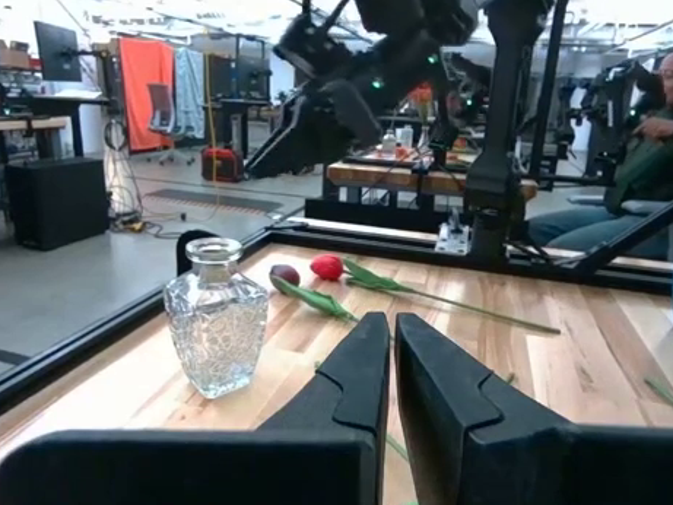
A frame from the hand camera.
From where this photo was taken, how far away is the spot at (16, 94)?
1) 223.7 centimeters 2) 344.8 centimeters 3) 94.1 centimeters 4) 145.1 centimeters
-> 2) 344.8 centimeters
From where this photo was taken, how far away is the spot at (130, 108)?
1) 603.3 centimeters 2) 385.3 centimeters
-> 2) 385.3 centimeters
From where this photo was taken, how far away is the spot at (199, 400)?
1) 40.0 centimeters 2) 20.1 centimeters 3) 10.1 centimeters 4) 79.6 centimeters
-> 1) 40.0 centimeters
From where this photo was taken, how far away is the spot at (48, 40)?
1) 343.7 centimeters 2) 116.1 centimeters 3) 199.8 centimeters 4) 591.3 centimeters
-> 1) 343.7 centimeters
